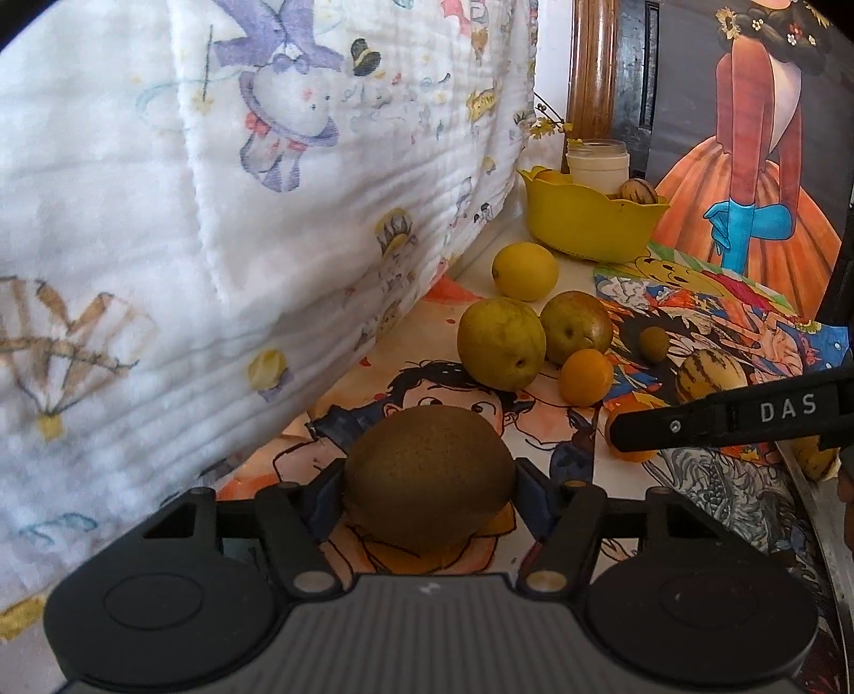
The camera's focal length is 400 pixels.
- width of the brown kiwi-like fruit @ column 428, row 475? No need to be exact. Tell me briefly.
- Probably around 0.06 m.
- Give the depth of the striped tan fruit @ column 707, row 372 relative to the camera. No need to be exact. Tell me briefly.
- Depth: 0.20 m.
- Find the distance between the white patterned sheet @ column 232, row 189 and the brown kiwi-like fruit @ column 428, row 475. No need to be exact. Tell me briefly.
- Straight line: 0.10 m.
